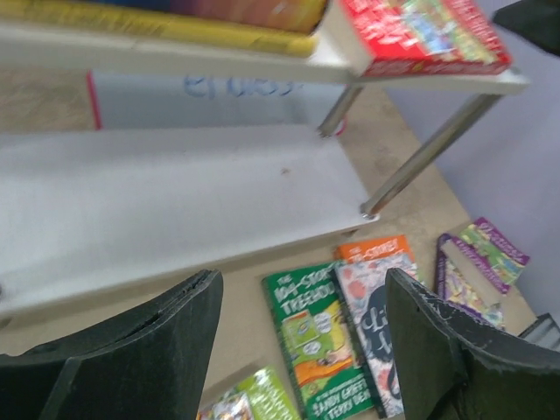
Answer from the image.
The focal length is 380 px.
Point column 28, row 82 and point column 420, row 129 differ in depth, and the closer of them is point column 28, row 82.
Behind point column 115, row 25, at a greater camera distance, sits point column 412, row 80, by 105 mm.
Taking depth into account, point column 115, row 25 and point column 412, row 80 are 197 mm apart.
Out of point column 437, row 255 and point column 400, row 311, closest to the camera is point column 400, row 311.
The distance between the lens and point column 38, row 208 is 406 mm.
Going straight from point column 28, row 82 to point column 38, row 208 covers 252 mm.
